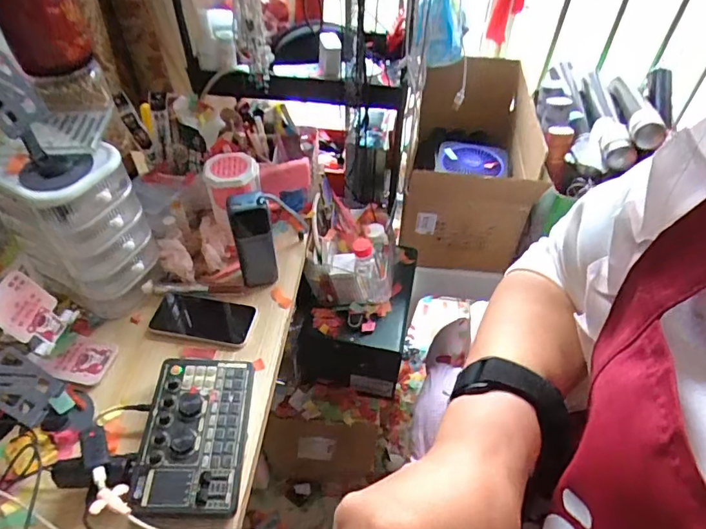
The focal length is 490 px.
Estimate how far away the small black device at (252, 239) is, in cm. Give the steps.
Endpoints: (245, 193), (260, 287)
Real span: about 13.8 cm
Apparent span = sqrt((260 - 245)^2 + (287 - 193)^2) = 95 px
Depth = focal length * real span / apparent span = 490 * 13.8 / 95 = 71.2 cm
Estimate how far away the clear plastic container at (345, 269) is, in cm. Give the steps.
Endpoints: (303, 269), (393, 268)
Real span: about 16.4 cm
Apparent span = sqrt((393 - 303)^2 + (269 - 268)^2) = 90 px
Depth = focal length * real span / apparent span = 490 * 16.4 / 90 = 89.3 cm
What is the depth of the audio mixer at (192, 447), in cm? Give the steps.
Endpoints: (201, 359), (181, 515)
Real span: about 18.9 cm
Apparent span = sqrt((201 - 181)^2 + (515 - 359)^2) = 157 px
Depth = focal length * real span / apparent span = 490 * 18.9 / 157 = 59.0 cm
